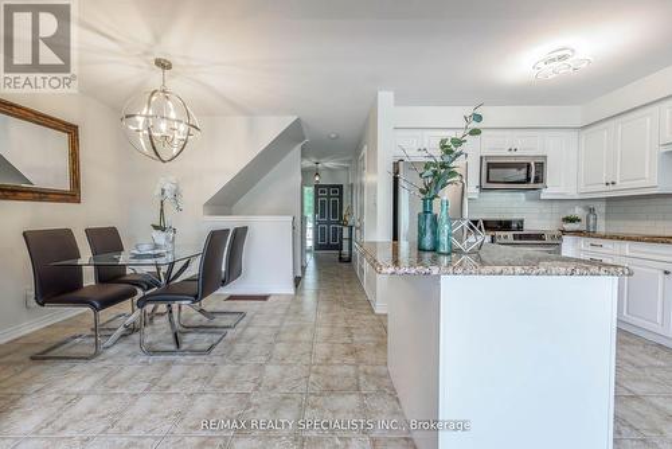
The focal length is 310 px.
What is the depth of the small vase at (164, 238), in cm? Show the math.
Edges: (151, 236), (174, 236)
Actual size ≈ 21.3 cm
Size in the image = 174 - 151 = 23 px
Distance = focal length × actual size / size in the image = 310 × 21.3 / 23 = 287.1 cm
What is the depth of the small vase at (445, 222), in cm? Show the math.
Edges: (444, 197), (444, 254)
Actual size ≈ 28.0 cm
Size in the image = 254 - 197 = 57 px
Distance = focal length × actual size / size in the image = 310 × 28.0 / 57 = 152.3 cm
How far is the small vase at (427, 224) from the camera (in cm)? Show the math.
Edges: (427, 197), (426, 251)
Actual size ≈ 28.7 cm
Size in the image = √((427 - 426)² + (251 - 197)²) = 54 px
Distance = focal length × actual size / size in the image = 310 × 28.7 / 54 = 164.8 cm
